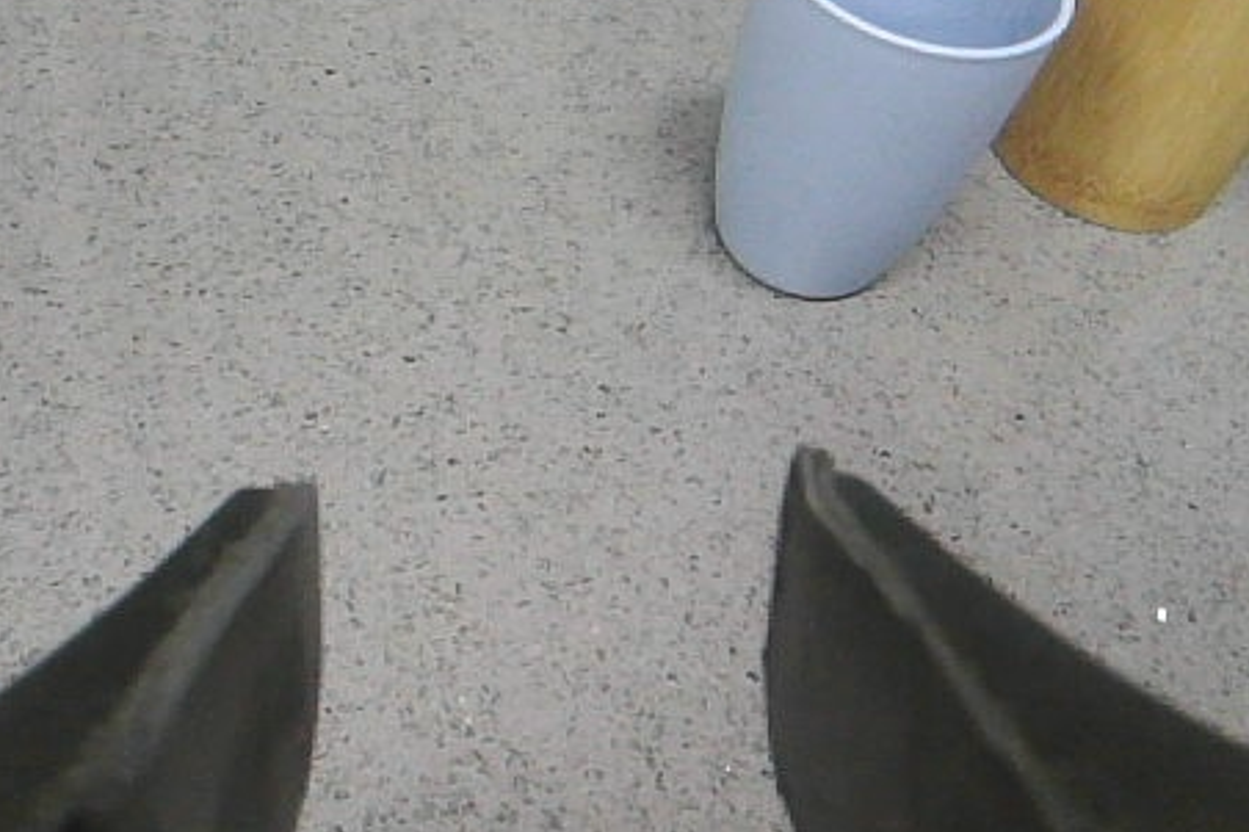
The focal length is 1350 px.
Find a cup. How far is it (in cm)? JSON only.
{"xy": [910, 6], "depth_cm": 38.9}
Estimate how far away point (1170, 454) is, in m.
0.38
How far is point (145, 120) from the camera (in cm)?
40.9
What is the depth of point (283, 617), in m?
0.10
